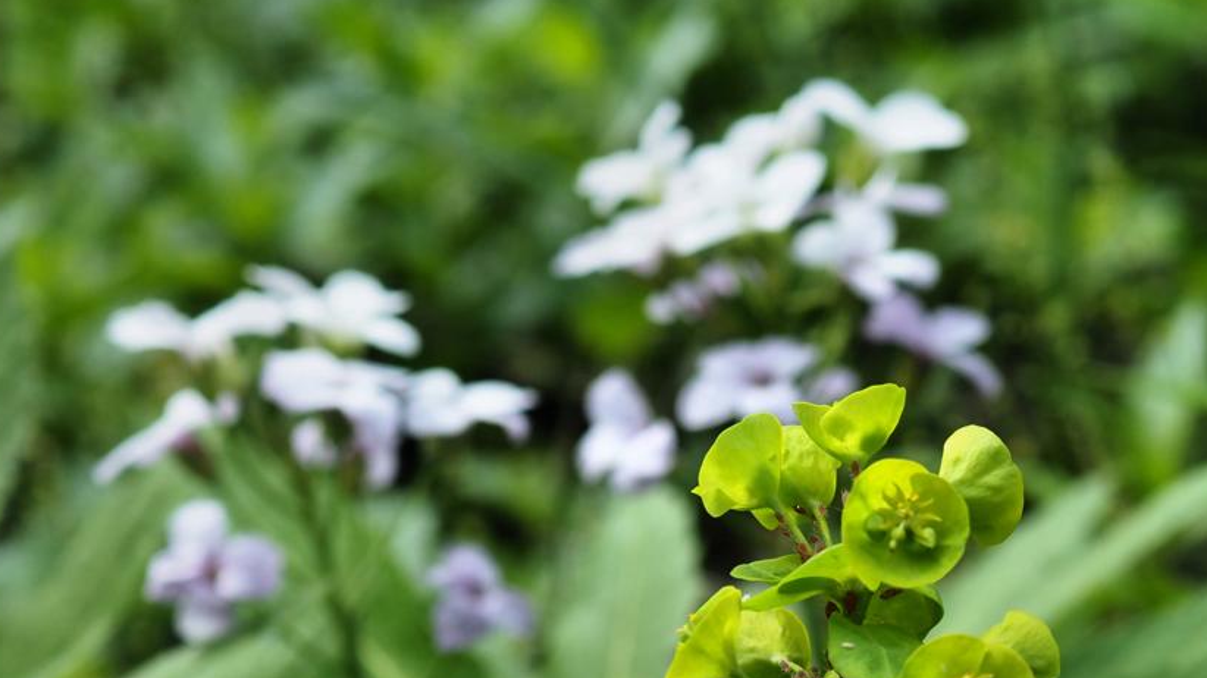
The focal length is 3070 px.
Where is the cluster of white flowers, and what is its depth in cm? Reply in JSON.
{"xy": [762, 220], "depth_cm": 49.1}
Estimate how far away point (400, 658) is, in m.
0.544
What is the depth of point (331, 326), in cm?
49.7
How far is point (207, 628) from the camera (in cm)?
50.9
